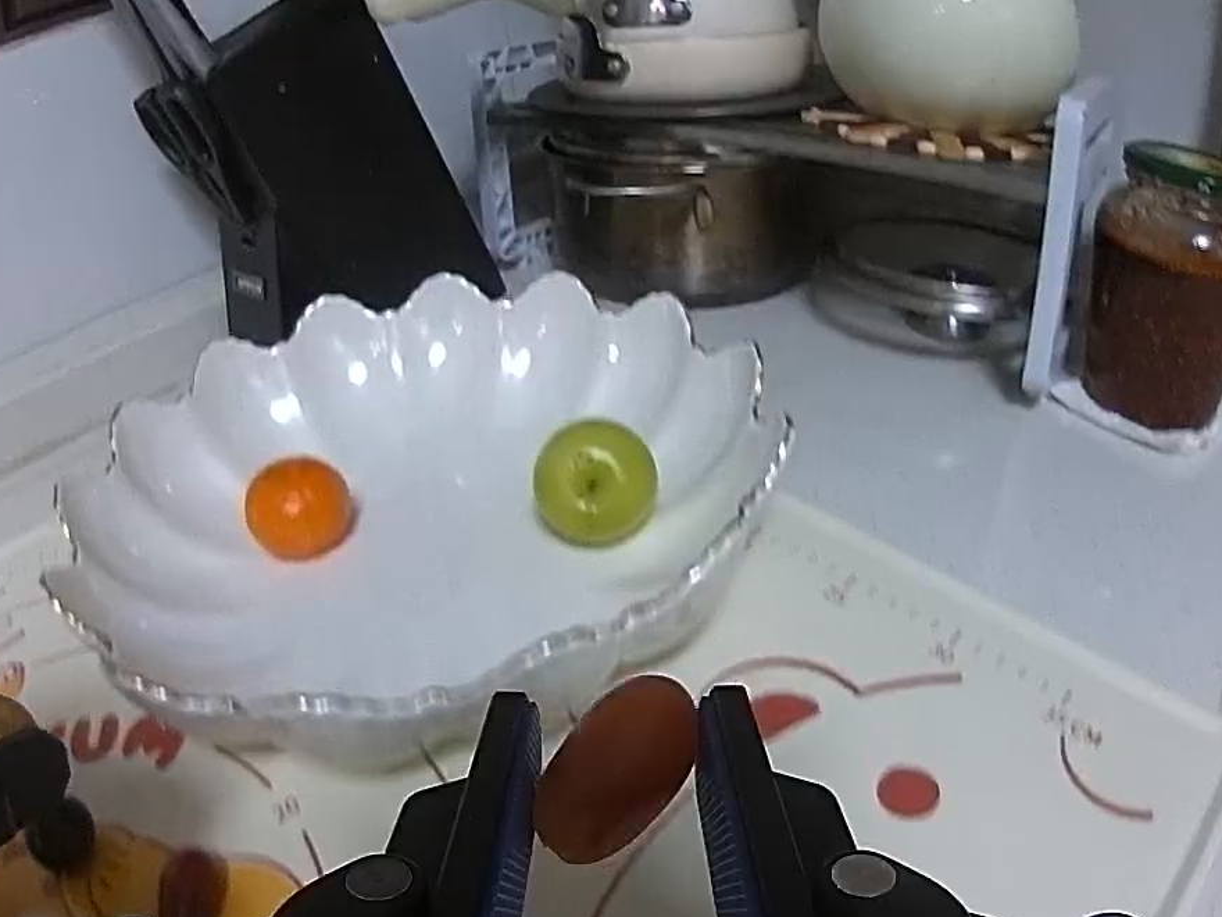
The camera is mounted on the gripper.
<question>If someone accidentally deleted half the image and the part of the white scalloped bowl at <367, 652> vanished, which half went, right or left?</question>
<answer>Left</answer>
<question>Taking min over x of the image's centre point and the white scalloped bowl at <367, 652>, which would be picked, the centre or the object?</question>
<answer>The object</answer>
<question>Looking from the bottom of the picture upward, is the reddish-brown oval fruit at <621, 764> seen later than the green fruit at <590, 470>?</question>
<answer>No</answer>
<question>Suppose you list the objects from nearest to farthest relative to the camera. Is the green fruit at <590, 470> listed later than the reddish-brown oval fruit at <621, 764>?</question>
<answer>Yes</answer>
